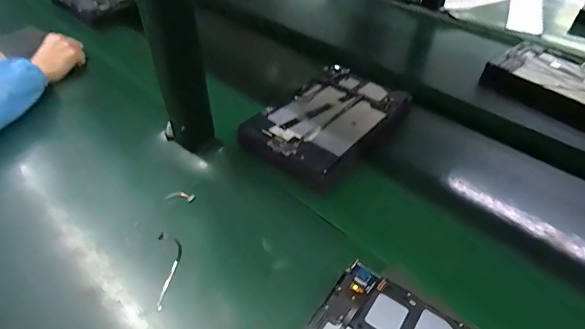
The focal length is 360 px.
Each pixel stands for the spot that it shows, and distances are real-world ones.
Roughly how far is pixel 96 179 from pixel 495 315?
1.770 feet

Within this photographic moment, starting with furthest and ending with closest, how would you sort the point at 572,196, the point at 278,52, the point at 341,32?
the point at 341,32 → the point at 278,52 → the point at 572,196

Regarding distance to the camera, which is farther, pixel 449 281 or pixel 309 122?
pixel 309 122

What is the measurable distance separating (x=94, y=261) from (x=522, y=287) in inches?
19.37

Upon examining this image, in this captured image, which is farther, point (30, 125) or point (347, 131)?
point (30, 125)

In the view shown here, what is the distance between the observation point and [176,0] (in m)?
0.389

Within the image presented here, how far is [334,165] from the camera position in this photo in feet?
1.506

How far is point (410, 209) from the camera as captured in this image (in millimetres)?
482

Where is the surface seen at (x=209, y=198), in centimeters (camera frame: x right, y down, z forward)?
(-10.1, 4.2, 44.1)

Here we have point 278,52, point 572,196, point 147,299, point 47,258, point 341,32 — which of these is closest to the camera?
point 147,299

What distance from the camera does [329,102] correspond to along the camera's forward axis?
0.558 metres

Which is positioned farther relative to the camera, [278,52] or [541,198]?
[278,52]

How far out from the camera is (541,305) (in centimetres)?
42.2

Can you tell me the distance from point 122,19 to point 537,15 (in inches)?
36.21

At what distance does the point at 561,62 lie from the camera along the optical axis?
24.96 inches

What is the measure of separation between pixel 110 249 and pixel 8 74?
321mm

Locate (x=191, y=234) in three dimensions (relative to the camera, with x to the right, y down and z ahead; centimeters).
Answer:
(-11.3, 7.8, 40.7)

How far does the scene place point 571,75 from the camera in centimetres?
60.7

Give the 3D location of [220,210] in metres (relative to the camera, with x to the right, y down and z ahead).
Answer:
(-0.085, 0.054, 0.427)

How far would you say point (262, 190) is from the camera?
17.40 inches

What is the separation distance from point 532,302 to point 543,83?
361mm

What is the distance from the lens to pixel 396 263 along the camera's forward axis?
0.473m

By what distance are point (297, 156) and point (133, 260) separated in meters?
0.224
